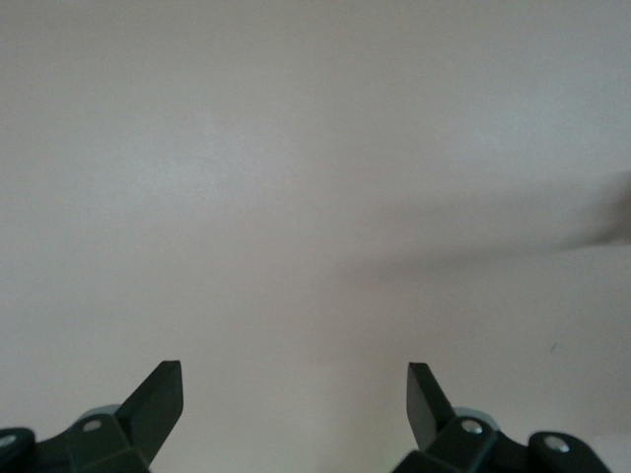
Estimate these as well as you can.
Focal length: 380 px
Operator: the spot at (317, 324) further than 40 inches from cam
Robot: no
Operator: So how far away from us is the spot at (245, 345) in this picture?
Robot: 66.0 centimetres
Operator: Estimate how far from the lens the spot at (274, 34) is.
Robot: 58.1 centimetres
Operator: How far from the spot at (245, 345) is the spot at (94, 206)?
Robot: 34.1 centimetres
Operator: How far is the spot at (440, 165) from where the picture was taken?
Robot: 60.8 centimetres
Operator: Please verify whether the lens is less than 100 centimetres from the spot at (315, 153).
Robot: yes
